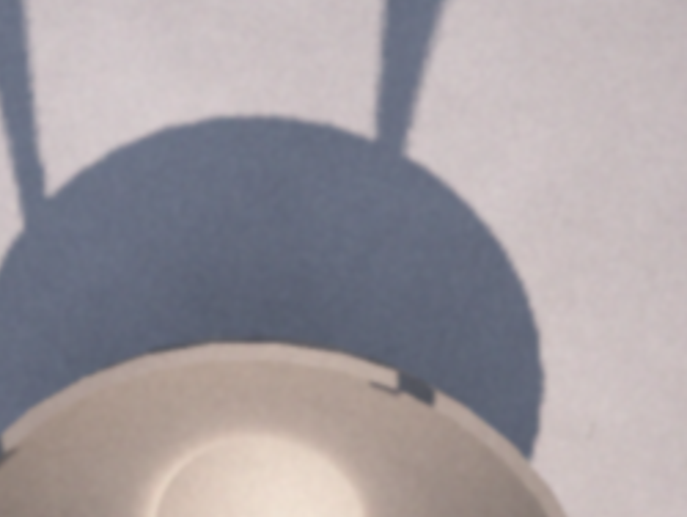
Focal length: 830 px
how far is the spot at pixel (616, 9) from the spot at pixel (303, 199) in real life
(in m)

About 0.075 meters.

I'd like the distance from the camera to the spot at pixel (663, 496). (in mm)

About 210 millimeters.

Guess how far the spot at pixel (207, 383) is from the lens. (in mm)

About 181 millimeters.

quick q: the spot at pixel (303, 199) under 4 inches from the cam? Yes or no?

No.

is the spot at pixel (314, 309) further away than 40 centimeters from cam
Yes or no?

No.

